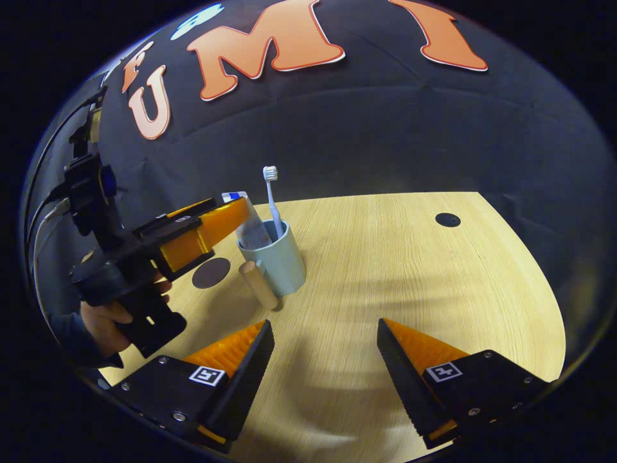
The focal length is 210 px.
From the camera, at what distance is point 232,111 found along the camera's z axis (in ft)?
1.366

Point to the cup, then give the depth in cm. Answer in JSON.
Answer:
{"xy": [279, 257], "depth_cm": 26.0}

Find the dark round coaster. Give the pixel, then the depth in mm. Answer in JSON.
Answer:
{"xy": [211, 272], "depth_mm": 384}

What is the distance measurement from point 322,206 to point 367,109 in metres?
0.286

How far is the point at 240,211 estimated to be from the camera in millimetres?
223

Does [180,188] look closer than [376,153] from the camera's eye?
No

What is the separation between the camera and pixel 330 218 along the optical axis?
454 millimetres

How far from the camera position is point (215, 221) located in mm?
188

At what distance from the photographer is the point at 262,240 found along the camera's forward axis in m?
0.279

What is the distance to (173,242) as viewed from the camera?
14.9 centimetres

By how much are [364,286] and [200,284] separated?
30.8 centimetres

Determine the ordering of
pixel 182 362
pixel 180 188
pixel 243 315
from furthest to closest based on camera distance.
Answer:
1. pixel 180 188
2. pixel 243 315
3. pixel 182 362

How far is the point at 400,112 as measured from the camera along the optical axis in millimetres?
330

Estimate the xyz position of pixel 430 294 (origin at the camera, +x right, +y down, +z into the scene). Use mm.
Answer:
(161, 95, 228)

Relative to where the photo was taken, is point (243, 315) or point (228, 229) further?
point (243, 315)

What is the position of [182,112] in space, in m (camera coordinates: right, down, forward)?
(-0.389, -0.411, 0.433)

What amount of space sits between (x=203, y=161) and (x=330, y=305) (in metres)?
0.597

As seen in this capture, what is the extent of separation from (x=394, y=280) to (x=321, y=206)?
0.991 feet

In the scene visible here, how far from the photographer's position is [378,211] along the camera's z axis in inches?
17.07
